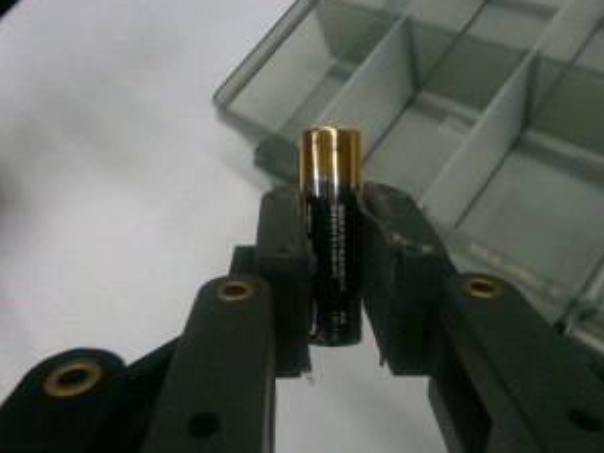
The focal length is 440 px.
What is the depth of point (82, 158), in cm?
25.7
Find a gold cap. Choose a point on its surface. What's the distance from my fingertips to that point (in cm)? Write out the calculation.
Where the fingertips would meet: at (334, 266), depth ≈ 11.2 cm
Gold cap: at (327, 143), depth ≈ 9.5 cm
Forward = object depth − fingertip depth = 9.5 − 11.2 = -1.7 cm
Right of the fingertips ≈ -0.3 cm
Down from the fingertips ≈ -2.7 cm
Distance = √(forward² + right² + down²) = √((-1.7)² + (-0.3)² + (-2.7)²) = 3.2 cm
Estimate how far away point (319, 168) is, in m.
0.095
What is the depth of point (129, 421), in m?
0.061
